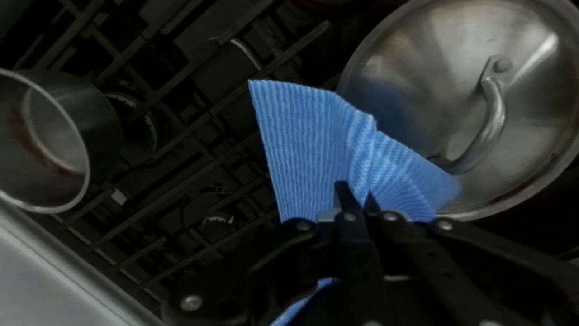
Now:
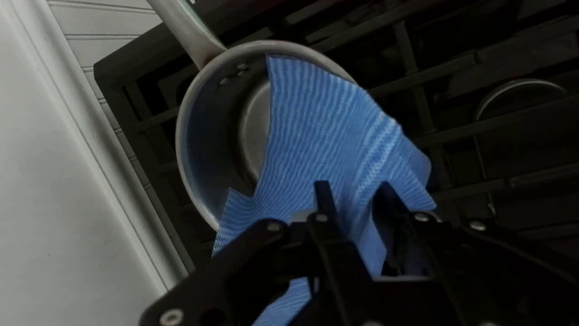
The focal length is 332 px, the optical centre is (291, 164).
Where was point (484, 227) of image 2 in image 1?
on the gripper
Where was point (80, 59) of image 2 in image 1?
out of view
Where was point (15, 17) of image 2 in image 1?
out of view
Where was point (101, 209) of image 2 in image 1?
out of view
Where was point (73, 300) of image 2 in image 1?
out of view
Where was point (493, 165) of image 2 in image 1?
[209, 103]
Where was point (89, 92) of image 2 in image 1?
out of view
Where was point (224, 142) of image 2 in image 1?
[17, 143]
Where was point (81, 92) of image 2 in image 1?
out of view
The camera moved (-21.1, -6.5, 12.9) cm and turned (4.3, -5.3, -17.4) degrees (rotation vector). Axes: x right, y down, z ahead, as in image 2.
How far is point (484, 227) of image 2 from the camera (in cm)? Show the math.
In image 1: it moves with the camera, so can't triangulate
Depth by eye ~ 11.8 cm
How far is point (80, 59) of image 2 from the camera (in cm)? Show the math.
In image 1: out of view, so can't triangulate
Depth by eye ~ 44.2 cm
